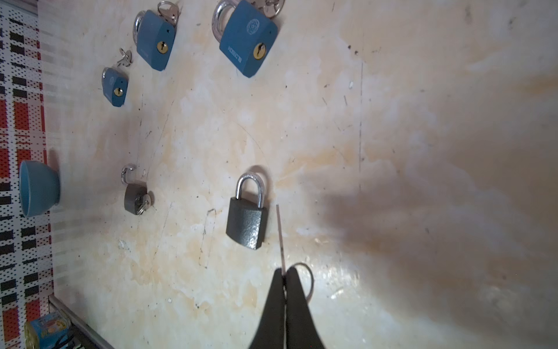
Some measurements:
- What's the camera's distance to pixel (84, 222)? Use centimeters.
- Somewhere near 36.1 centimeters.
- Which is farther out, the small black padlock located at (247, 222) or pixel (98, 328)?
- That would be pixel (98, 328).
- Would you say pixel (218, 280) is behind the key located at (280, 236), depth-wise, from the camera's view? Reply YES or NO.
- YES
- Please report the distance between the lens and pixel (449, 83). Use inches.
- Roughly 3.6 inches.
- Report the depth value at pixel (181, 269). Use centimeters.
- It's 20.5 centimeters away.
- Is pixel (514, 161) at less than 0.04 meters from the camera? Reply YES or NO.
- NO
